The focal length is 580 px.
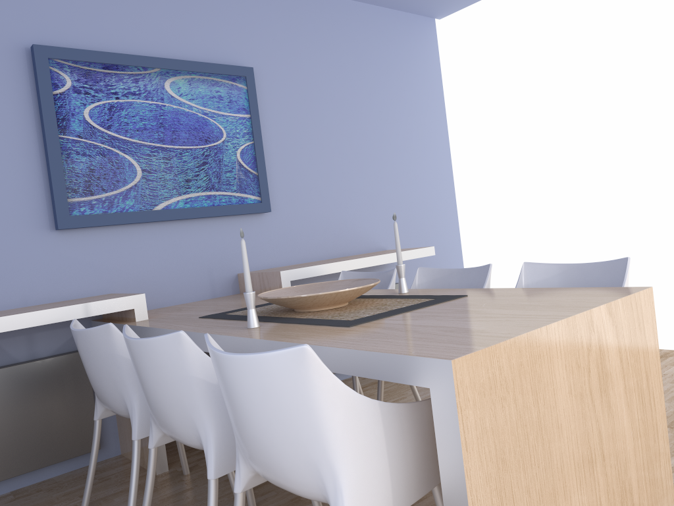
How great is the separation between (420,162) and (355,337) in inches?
129

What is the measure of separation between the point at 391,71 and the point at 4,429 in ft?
11.4

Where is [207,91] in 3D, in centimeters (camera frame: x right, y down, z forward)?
(-76, -94, 342)

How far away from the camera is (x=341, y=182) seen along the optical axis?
13.5ft

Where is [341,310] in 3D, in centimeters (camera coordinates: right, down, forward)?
(2, 21, 218)

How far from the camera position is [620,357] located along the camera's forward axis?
1677mm

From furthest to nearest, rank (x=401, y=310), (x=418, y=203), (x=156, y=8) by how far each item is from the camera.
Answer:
1. (x=418, y=203)
2. (x=156, y=8)
3. (x=401, y=310)

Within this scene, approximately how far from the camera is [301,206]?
3.89 m

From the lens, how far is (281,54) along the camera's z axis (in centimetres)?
386

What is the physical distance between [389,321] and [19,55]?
2.33 meters

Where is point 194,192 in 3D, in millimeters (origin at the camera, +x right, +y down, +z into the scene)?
(-812, -343, 3326)

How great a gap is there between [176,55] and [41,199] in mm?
1142

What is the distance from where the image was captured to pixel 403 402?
11.0 ft

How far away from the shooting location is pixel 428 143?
187 inches

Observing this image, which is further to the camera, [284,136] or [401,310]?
[284,136]

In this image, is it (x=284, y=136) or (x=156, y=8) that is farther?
(x=284, y=136)

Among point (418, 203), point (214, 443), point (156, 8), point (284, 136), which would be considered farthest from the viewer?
point (418, 203)

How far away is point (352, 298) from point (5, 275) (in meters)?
1.71

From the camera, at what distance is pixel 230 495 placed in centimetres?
239

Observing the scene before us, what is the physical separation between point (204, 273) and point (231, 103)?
3.40ft

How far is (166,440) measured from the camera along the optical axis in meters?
1.99

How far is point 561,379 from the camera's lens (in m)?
1.47

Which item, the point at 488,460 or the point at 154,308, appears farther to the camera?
the point at 154,308
